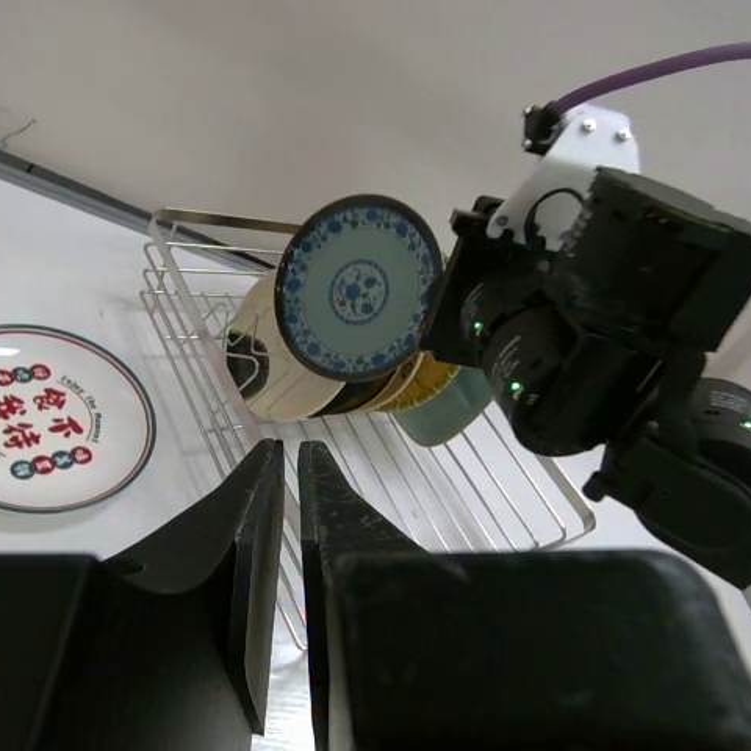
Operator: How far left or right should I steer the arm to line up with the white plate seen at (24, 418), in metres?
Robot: Left 0.213 metres
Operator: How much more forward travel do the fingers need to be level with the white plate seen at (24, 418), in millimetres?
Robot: 190 millimetres
